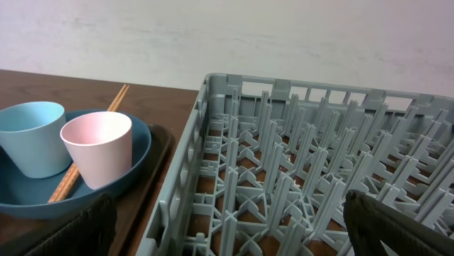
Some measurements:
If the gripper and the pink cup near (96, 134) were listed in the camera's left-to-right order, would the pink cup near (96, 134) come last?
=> no
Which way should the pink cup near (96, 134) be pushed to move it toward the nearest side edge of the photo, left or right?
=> left
